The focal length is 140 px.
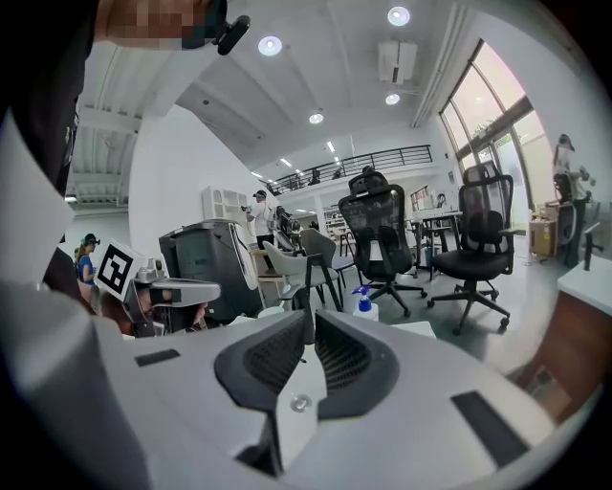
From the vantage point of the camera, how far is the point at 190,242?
3.535 feet

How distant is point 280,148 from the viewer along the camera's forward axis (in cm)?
583.8

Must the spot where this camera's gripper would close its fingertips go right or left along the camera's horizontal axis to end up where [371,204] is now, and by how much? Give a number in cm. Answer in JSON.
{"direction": "right", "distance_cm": 45.6}

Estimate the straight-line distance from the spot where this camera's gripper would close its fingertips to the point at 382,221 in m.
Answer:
1.065

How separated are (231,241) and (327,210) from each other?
5.709 metres

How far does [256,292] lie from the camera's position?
61.10 inches

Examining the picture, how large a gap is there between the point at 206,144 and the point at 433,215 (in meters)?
4.242

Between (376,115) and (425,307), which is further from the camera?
(376,115)

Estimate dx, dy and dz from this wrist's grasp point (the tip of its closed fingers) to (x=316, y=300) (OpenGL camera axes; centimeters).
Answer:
(9.2, -62.9, -149.0)

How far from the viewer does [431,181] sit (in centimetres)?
424.6

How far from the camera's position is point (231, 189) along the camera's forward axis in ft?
10.020

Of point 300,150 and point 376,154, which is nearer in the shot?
point 376,154

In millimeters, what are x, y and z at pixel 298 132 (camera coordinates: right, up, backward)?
(-462, 4688, -5332)

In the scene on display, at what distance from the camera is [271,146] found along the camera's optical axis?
569.7 cm

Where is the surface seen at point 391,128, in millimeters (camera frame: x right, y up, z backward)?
(3348, 4625, -4539)

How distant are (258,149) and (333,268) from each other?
6723 mm

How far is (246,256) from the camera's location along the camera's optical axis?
1.528 metres

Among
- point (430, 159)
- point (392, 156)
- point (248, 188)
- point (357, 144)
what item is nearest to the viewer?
point (248, 188)

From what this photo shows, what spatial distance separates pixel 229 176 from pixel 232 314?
313.6 centimetres

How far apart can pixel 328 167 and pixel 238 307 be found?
670.7 cm

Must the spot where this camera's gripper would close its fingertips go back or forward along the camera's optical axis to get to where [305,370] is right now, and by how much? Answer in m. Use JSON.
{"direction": "forward", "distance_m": 0.224}

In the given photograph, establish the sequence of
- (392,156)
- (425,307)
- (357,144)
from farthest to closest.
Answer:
(357,144)
(392,156)
(425,307)

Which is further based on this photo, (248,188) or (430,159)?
(430,159)

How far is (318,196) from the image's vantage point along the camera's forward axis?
20.423 feet

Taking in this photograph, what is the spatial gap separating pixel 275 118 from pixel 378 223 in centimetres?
628.9

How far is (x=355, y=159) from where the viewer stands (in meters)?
5.692

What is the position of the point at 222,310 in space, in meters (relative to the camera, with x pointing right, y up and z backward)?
(-0.770, -0.607, -1.094)
